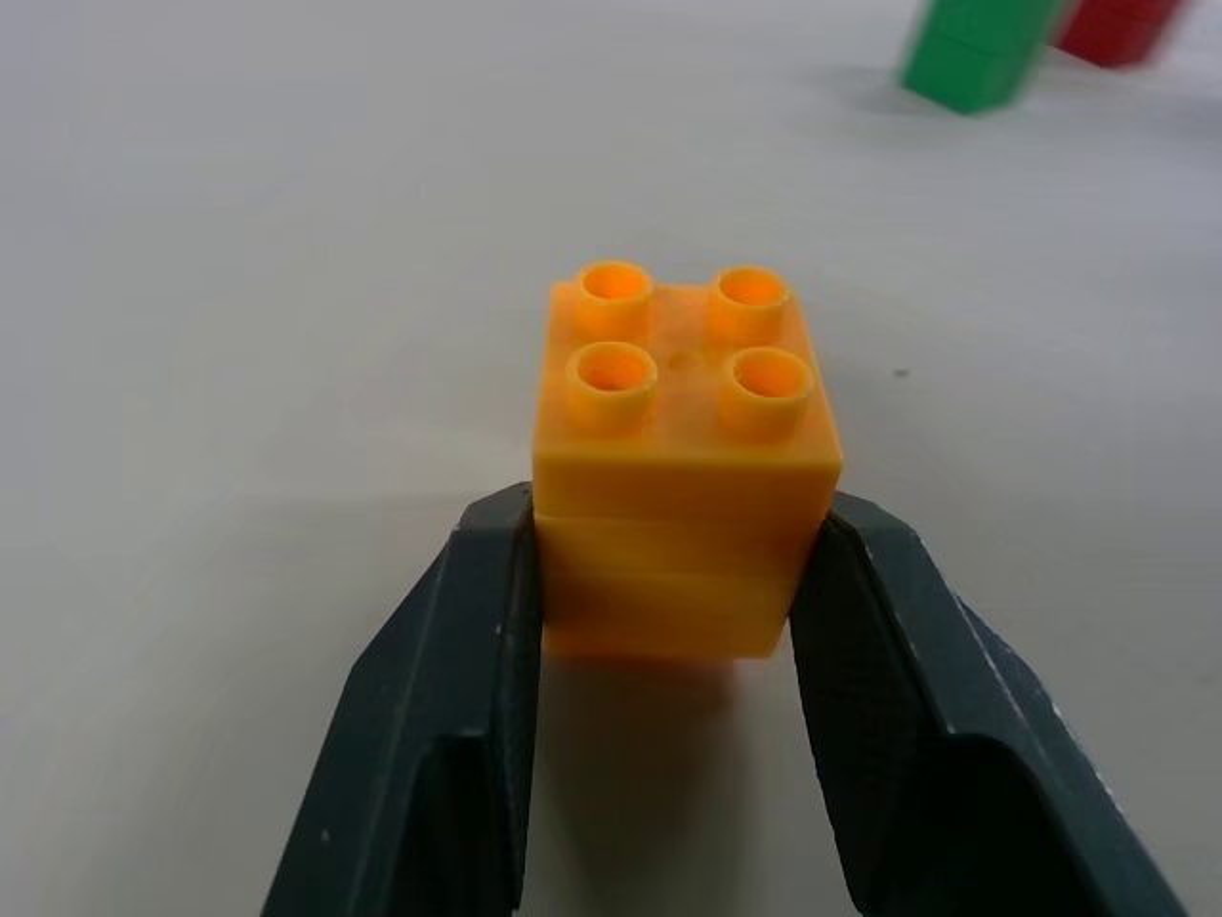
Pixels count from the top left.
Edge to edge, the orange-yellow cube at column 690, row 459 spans 3.1 cm.
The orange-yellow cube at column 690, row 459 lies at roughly 7.5 cm from the camera.
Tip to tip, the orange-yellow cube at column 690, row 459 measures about 4.8 cm.
